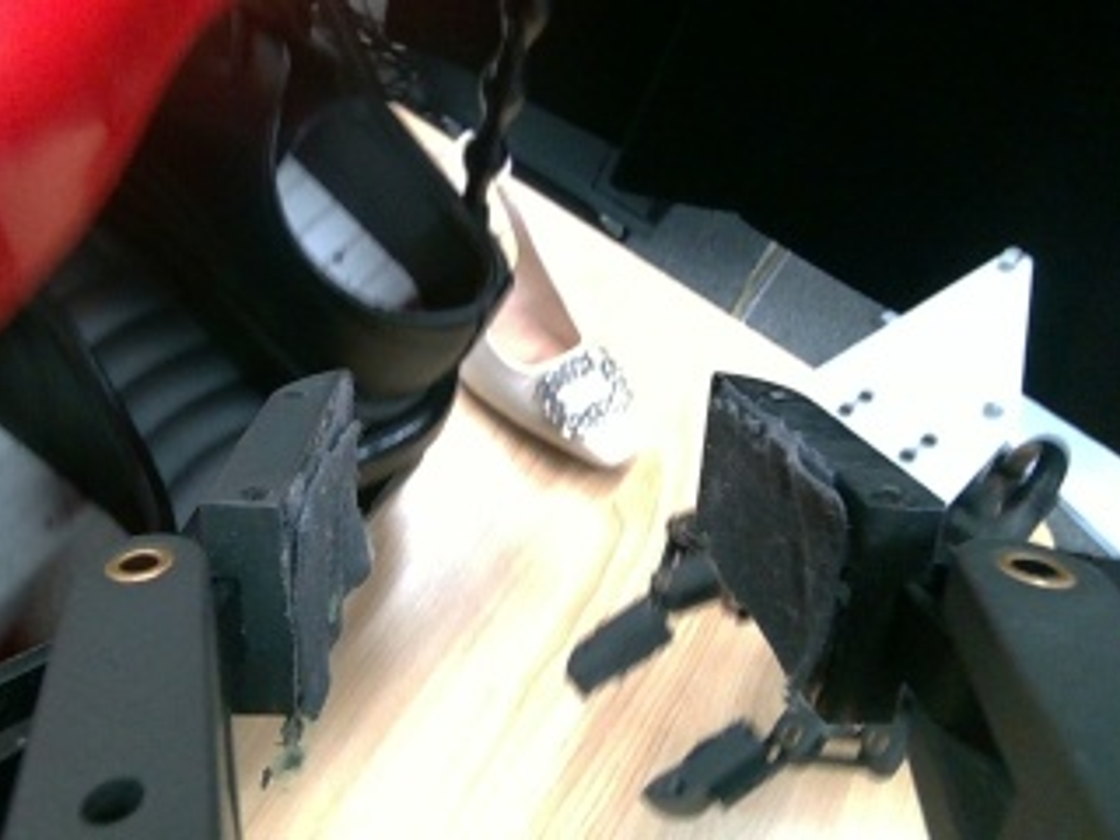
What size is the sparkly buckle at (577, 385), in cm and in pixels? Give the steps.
True span ≈ 4.1 cm
Edge pixels: (562, 361), (602, 423)
Span in the image = sqrt((602 - 562)^2 + (423 - 361)^2) = 74 px
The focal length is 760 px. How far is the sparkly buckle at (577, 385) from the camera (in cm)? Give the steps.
Depth = focal length * true span / span in the image = 760 * 4.1 / 74 = 42.1 cm
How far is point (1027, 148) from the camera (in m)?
0.747
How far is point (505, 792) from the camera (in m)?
0.343
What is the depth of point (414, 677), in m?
0.363
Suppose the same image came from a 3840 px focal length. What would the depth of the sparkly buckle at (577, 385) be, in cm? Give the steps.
Depth = focal length * true span / span in the image = 3840 * 4.1 / 74 = 212.8 cm
